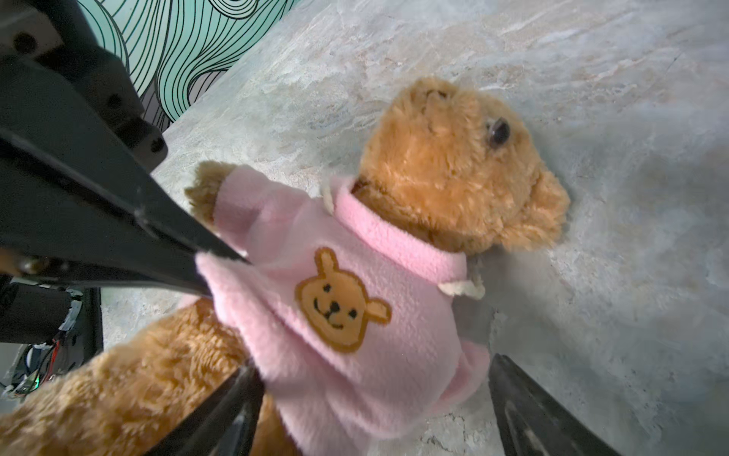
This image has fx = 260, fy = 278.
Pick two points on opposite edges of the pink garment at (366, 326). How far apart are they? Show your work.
Real size ≈ 12.3 cm
Opposite edges: (279, 183), (422, 418)
Size in pixels = √((422 − 279)² + (418 − 183)²) = 275 px
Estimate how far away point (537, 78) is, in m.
0.25
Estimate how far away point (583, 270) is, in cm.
16.9
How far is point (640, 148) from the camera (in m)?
0.19
